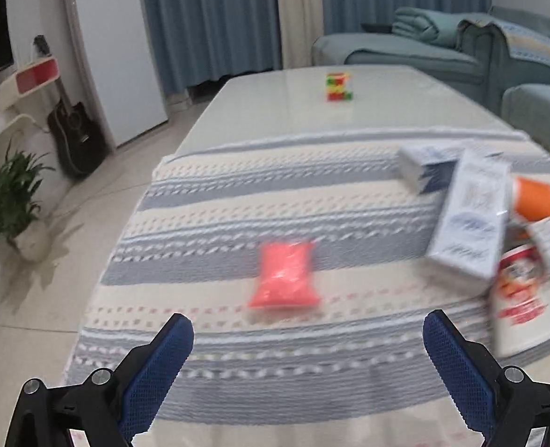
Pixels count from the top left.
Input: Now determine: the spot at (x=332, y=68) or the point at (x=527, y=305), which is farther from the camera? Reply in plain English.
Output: The farther one is the spot at (x=332, y=68).
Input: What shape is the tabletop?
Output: It looks rectangular with rounded corners.
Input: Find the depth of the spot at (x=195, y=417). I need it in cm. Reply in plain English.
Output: 15.6 centimeters, roughly.
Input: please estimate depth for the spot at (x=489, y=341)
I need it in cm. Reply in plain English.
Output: Estimated at 15.5 centimeters.
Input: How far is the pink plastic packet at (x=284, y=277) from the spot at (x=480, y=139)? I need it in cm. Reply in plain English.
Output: About 43.7 centimeters apart.
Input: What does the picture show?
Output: A gripper reaches over a table with a striped cloth, holding a small pink item and several packages, in a living room with a sofa, a guitar and a plant.
